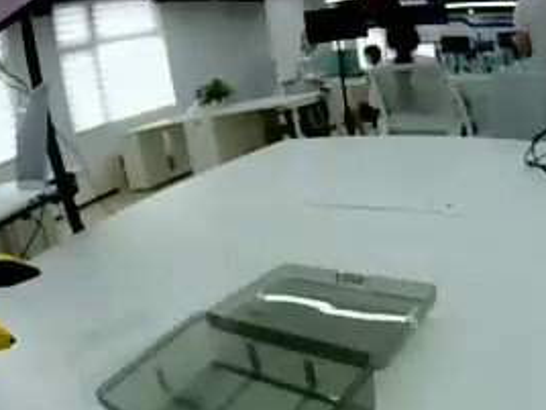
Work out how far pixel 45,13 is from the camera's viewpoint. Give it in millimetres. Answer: 4364 mm
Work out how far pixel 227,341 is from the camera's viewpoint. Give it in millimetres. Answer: 335 mm
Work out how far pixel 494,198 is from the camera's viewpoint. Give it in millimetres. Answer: 608 mm
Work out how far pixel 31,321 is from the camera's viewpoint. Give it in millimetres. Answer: 519 mm
